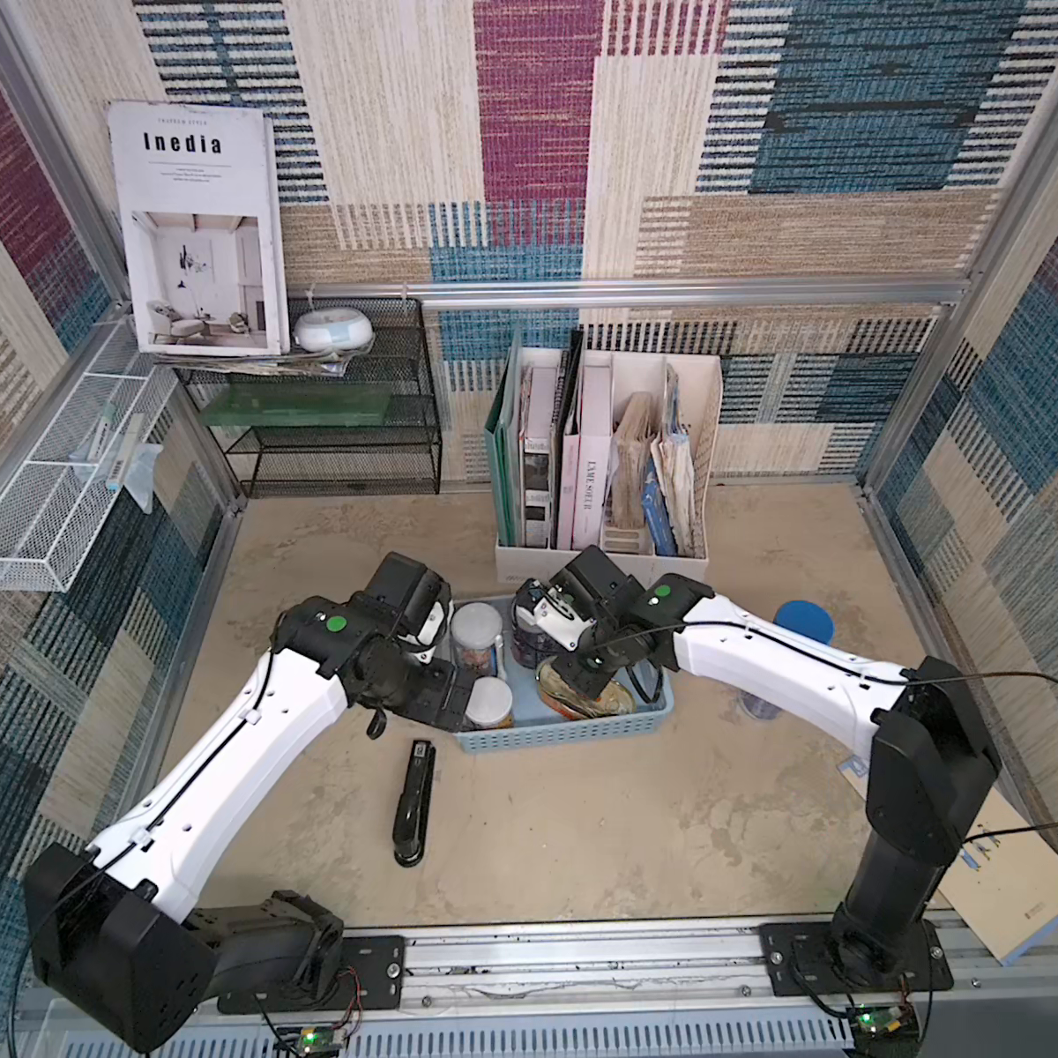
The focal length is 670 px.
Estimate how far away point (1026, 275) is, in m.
0.879
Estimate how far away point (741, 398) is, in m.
1.142
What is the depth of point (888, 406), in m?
1.151
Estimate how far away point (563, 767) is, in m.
0.896
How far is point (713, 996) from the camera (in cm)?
74.0
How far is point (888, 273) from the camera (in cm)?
96.2
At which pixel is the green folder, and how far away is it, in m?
(502, 429), 0.866 m
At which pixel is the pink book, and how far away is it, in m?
(584, 524), 1.054 m
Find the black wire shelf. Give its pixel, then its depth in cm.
(349, 405), 104.8 cm
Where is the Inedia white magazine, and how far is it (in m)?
(199, 185), 0.774 m
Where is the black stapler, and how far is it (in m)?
(412, 820), 0.819 m
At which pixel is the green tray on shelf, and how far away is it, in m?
(325, 405), 1.041 m
